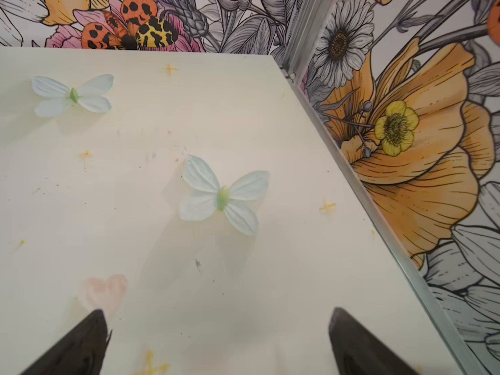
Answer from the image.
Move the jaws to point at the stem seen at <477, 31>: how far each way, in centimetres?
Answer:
right 24.5, up 11.6
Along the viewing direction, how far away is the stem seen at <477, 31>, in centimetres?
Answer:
21.6
